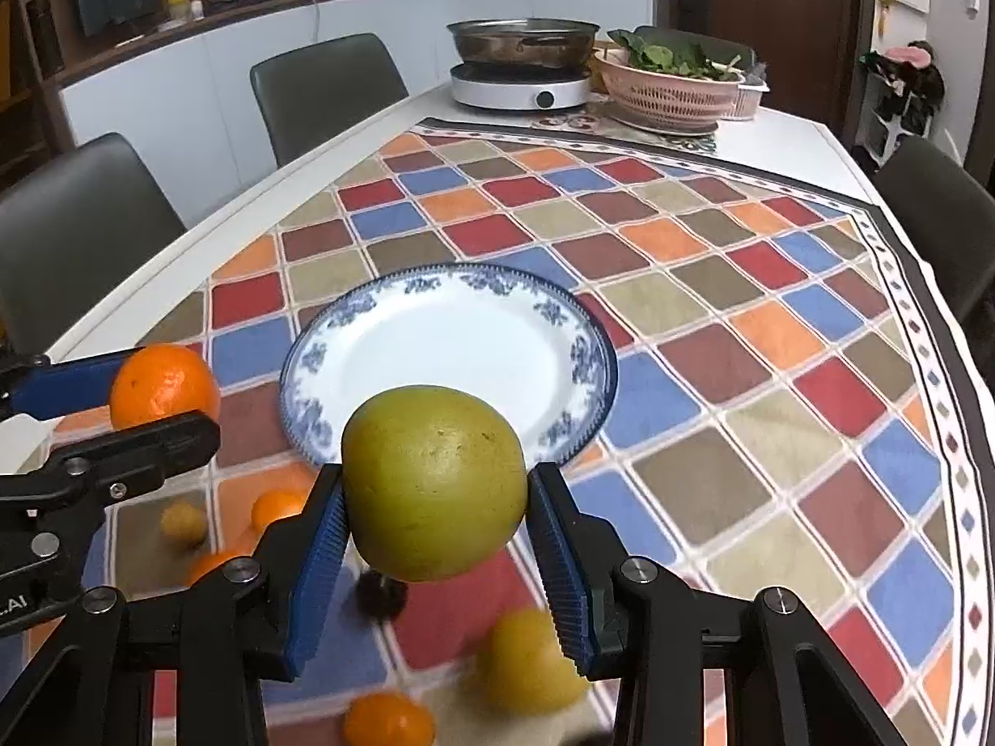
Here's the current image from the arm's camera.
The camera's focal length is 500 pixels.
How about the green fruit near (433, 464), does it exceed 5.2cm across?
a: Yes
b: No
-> b
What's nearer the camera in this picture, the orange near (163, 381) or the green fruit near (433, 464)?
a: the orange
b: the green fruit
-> b
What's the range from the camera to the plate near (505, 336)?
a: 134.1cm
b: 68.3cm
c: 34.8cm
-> c
